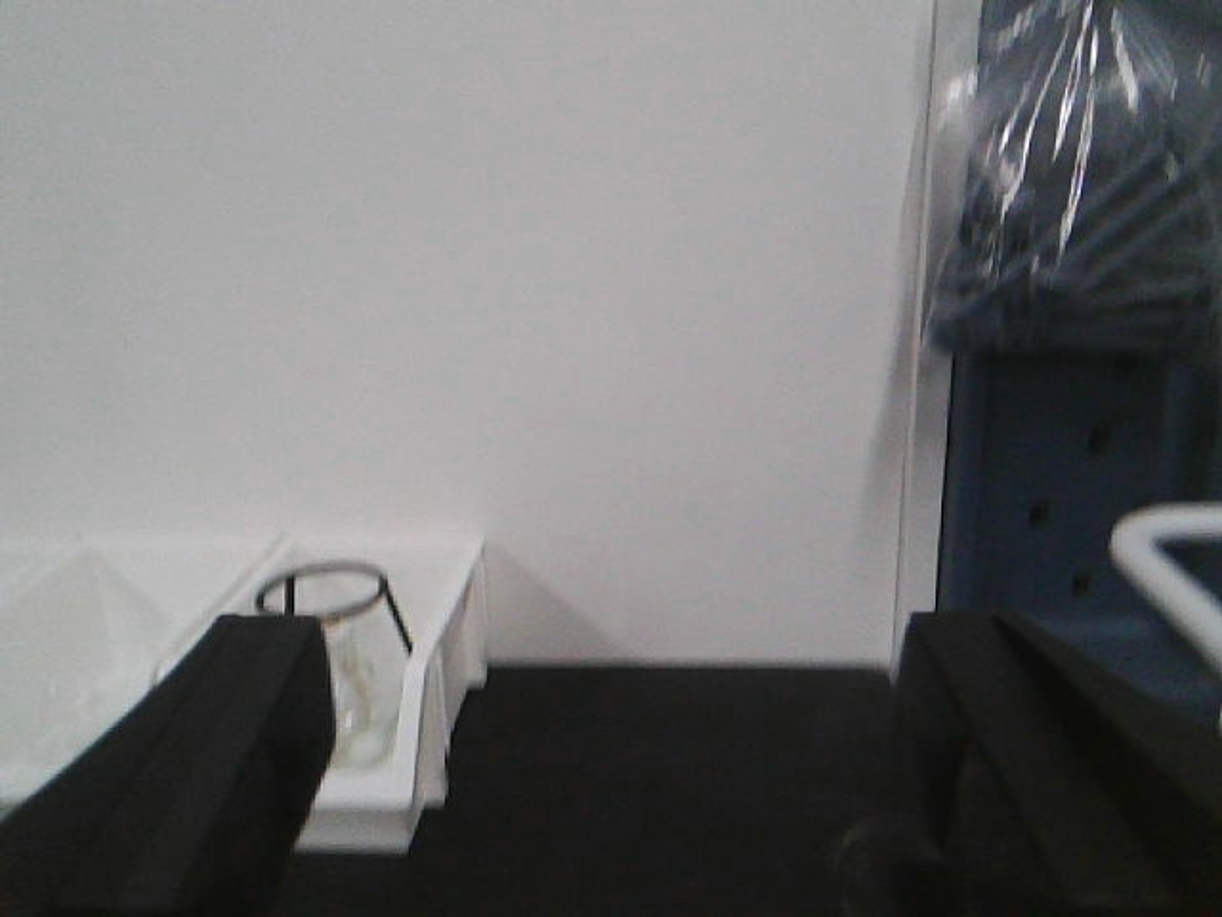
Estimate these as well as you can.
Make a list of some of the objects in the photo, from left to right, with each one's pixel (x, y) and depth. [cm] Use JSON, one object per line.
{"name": "white plastic tray", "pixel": [86, 629], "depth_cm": 71.4}
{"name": "clear plastic bag", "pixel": [1091, 220], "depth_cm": 55.4}

